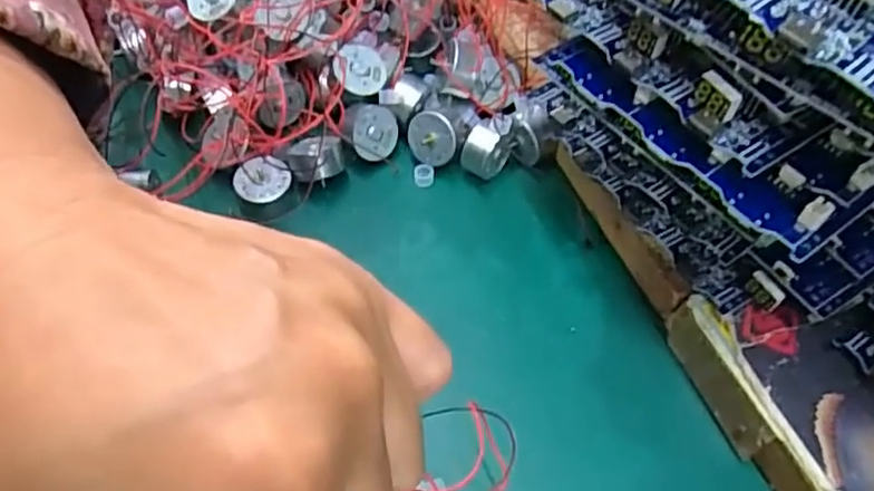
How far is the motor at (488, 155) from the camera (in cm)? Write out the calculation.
Edge pixels: (496, 131), (473, 174)
Physical size ≈ 2.2 cm
Size in the image = sqrt((496 - 473)^2 + (174 - 131)^2) = 49 px
Focal length ≈ 680 px
Distance from the camera = focal length * physical size / size in the image = 680 * 2.2 / 49 = 30.5 cm
